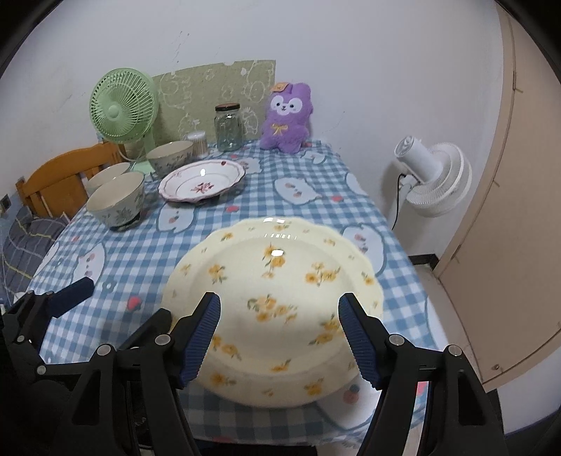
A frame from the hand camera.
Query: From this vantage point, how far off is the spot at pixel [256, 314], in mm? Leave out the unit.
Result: 201
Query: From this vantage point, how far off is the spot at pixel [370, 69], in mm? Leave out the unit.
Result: 489
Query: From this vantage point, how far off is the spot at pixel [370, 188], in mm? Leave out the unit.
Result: 809
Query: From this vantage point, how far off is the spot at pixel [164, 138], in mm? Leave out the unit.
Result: 610
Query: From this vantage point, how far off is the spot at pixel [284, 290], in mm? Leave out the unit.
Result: 227
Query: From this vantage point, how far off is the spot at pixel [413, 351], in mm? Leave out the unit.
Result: 63
